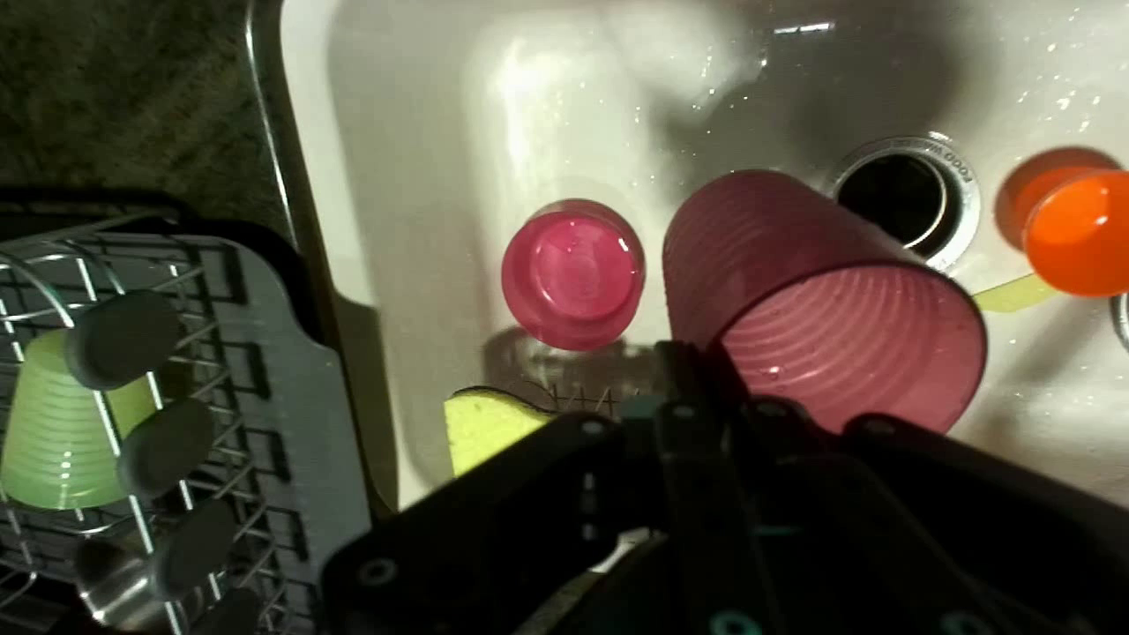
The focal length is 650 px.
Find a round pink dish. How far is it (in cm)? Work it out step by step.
Location: (578, 274)
Edges: (555, 346), (591, 202)
Span in the image = √((591 - 555)² + (346 - 202)²) = 148 px
Physical span ≈ 13.0 cm
Distance = focal length · physical span / span in the image = 650 · 13.0 / 148 = 57.1 cm
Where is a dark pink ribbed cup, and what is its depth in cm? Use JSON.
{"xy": [759, 239], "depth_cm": 16.4}
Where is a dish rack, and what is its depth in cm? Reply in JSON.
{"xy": [308, 440], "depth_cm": 41.6}
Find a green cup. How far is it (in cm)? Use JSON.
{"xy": [65, 440], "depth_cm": 35.5}
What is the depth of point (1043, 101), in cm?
43.6
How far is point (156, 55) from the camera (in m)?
0.379
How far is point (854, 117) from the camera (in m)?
0.475
